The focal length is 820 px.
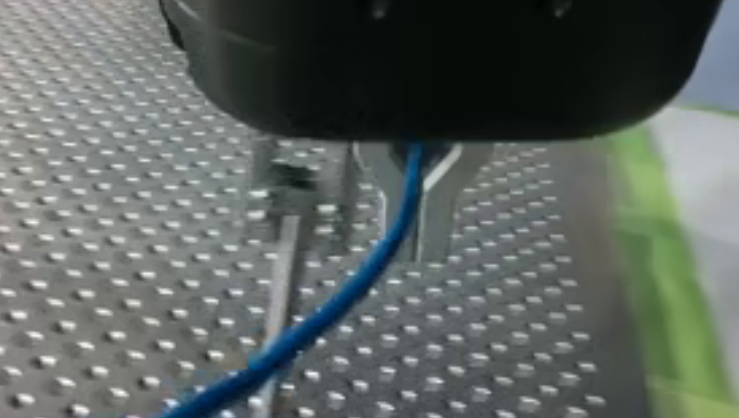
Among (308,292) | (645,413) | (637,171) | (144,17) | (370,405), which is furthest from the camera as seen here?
(144,17)

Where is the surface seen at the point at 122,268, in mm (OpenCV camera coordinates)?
(-110, 26, 364)

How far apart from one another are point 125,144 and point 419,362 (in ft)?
0.693

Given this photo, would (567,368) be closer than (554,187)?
Yes

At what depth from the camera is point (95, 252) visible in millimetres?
370

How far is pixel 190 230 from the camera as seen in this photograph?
1.299 feet

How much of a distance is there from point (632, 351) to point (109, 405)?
233 mm

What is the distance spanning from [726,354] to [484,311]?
0.119 m

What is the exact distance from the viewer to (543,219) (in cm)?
46.6

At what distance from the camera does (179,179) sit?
431 millimetres

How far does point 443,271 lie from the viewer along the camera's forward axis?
0.407 m

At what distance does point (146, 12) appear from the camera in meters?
0.605

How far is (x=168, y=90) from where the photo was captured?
0.511 m

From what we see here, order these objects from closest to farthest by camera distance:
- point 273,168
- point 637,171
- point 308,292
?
point 273,168 < point 308,292 < point 637,171

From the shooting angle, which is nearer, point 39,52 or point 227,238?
point 227,238

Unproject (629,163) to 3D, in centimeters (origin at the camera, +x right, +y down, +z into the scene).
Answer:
(17.3, -3.0, 54.8)

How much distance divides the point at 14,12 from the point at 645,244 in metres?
0.438

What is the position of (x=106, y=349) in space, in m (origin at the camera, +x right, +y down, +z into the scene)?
(-0.104, 0.055, 0.323)

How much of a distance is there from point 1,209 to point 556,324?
26.7 cm

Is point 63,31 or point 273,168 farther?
point 63,31

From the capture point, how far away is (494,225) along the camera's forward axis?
45.2 cm

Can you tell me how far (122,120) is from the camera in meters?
0.473

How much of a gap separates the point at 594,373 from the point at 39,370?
231mm
